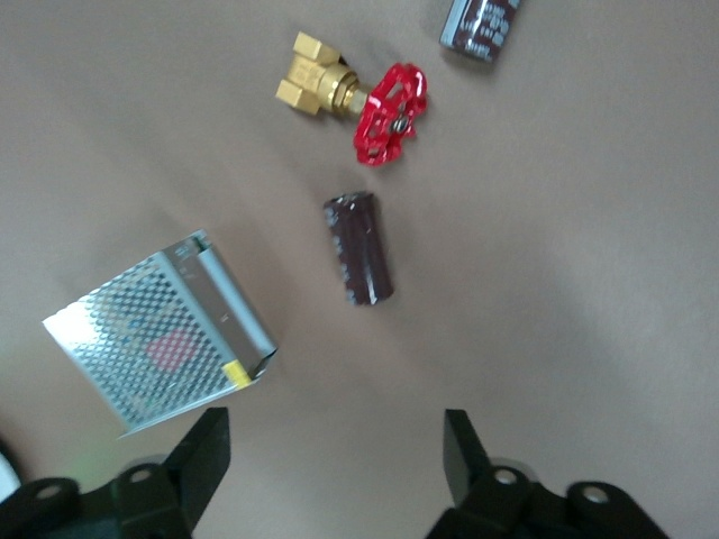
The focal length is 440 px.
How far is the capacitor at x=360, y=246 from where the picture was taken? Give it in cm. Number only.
25.3
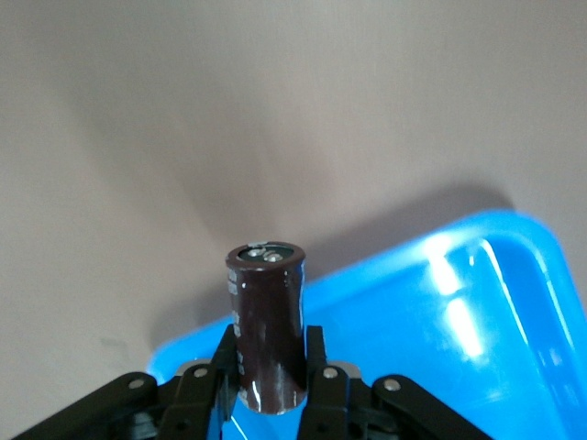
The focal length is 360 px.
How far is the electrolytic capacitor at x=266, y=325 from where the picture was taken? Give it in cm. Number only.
12.4
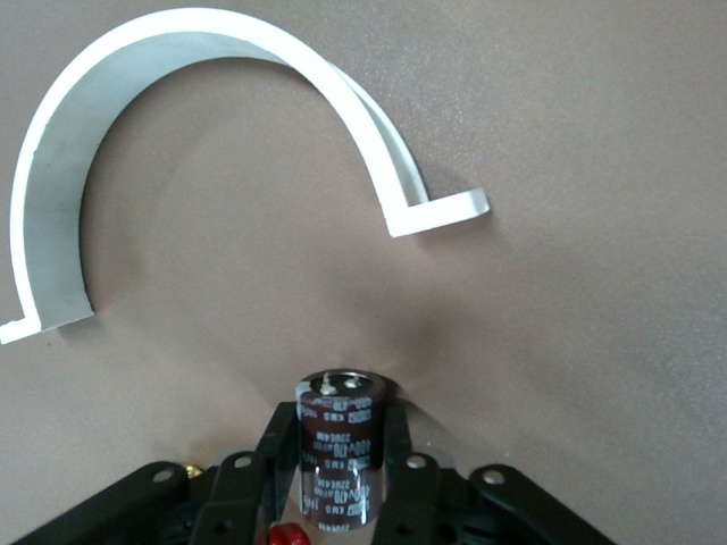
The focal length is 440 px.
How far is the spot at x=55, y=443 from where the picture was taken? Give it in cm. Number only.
21.8
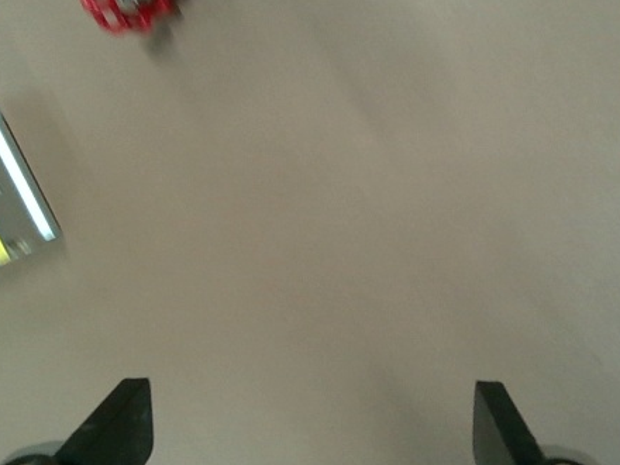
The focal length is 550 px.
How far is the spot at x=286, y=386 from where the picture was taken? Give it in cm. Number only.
35.0
